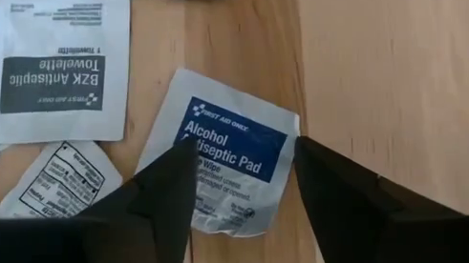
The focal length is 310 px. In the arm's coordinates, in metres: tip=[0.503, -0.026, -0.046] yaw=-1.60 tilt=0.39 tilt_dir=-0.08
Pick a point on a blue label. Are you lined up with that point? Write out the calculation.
Blue label: at (239, 143)
Going straight down, the gripper lands at: (248, 146)
Offset right in the image ≈ -0.003 m
Offset up in the image ≈ 0.002 m
Image right, in the arm's axes = (cos(yaw), sin(yaw)) = (cos(-1.60), sin(-1.60)) = (-0.029, -1.000)
Image up, in the arm's axes = (-sin(yaw), cos(yaw)) = (1.000, -0.029)
Move = offset right * image right + offset up * image up = -0.003 * (-0.029, -1.000) + 0.002 * (1.000, -0.029) = (0.002, 0.003) m
New position = tip + move = (0.503, -0.026) + (0.002, 0.003) = (0.505, -0.023) m
Distance to move = sqrt(0.002^2 + 0.003^2) = 0.004 m
Lined up (within 0.02 m)? 0.004 < 0.02, so yes
